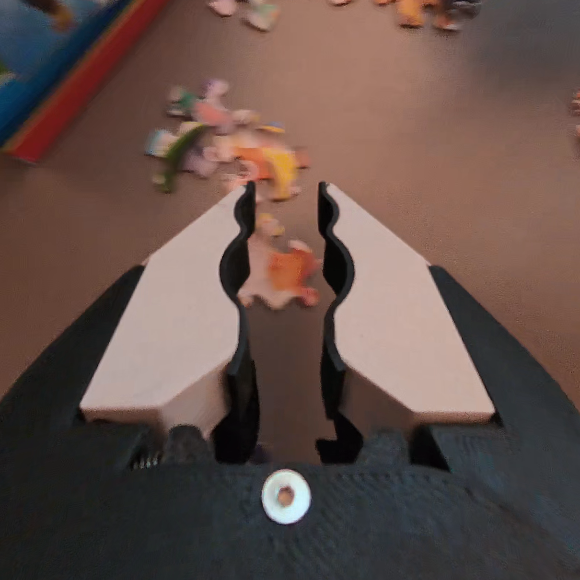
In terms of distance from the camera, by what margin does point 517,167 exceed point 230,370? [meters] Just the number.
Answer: 0.121
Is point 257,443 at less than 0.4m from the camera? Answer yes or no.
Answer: yes
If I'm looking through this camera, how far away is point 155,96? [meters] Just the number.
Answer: 0.182
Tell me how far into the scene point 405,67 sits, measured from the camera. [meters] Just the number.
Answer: 0.188
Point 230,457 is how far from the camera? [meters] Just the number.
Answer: 0.192
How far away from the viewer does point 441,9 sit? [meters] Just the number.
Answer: 0.187
